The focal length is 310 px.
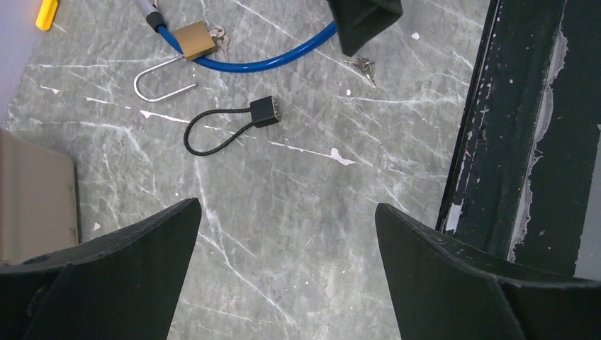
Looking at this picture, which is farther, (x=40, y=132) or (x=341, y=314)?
(x=40, y=132)

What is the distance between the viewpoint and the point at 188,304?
382 millimetres

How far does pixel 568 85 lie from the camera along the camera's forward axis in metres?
0.319

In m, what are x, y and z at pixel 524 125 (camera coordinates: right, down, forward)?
(0.241, -0.050, 0.324)

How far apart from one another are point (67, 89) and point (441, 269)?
0.618 meters

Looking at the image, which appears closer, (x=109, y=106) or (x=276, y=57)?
(x=276, y=57)

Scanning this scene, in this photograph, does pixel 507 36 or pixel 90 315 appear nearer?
pixel 90 315

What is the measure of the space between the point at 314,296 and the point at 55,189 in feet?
1.240

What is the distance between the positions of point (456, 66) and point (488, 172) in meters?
0.129

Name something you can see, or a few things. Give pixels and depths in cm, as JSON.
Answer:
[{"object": "brass padlock", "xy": [196, 40], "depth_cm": 43.1}]

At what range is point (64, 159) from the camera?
0.447m

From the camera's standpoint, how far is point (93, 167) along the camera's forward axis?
459mm

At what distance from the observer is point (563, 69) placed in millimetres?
323

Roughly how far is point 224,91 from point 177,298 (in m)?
0.349

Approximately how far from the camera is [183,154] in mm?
423

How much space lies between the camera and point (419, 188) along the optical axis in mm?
341

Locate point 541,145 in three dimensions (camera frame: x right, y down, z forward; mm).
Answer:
(252, -28, 316)

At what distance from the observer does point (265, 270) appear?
14.42 inches
